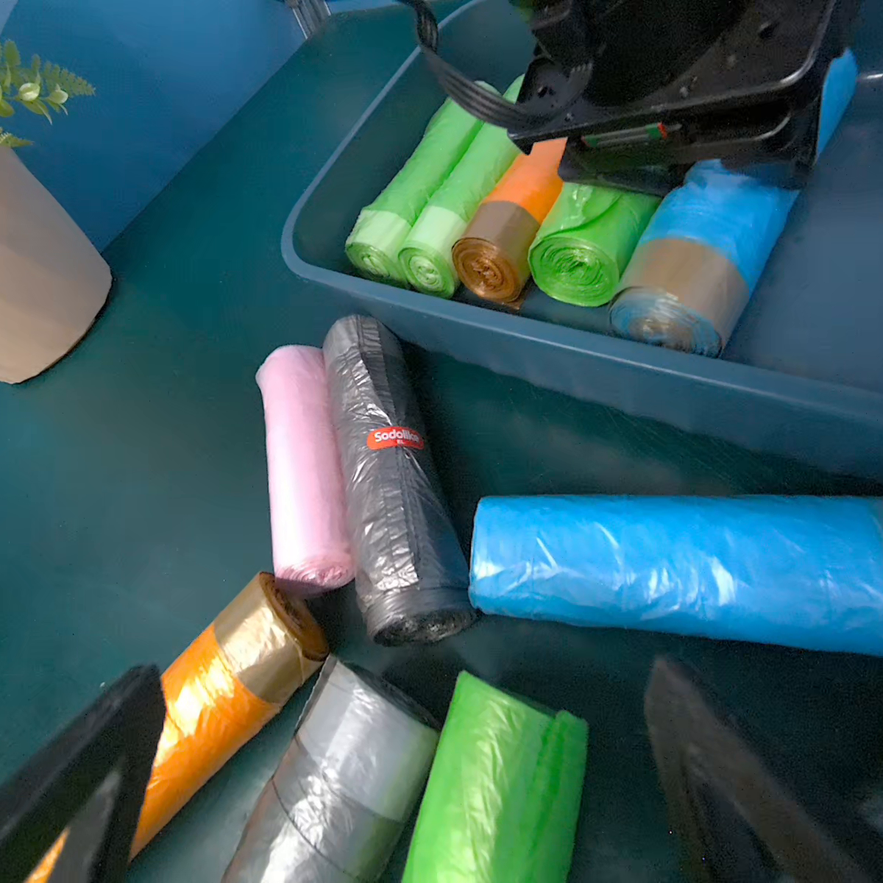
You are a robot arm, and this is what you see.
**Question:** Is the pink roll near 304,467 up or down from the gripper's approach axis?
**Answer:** down

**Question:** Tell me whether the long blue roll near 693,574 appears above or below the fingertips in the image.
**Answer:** above

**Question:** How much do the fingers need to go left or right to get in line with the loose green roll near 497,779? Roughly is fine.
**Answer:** right by 3 cm

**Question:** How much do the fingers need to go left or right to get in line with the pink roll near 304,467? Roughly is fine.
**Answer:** left by 5 cm

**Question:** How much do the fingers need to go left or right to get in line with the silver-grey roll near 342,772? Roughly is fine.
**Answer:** left by 2 cm

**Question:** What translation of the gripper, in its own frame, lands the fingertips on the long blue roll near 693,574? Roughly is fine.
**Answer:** right by 9 cm, down by 2 cm, forward by 6 cm

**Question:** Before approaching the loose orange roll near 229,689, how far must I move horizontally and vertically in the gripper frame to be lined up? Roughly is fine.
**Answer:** left by 7 cm, down by 9 cm

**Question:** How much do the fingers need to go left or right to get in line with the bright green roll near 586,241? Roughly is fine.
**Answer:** right by 9 cm

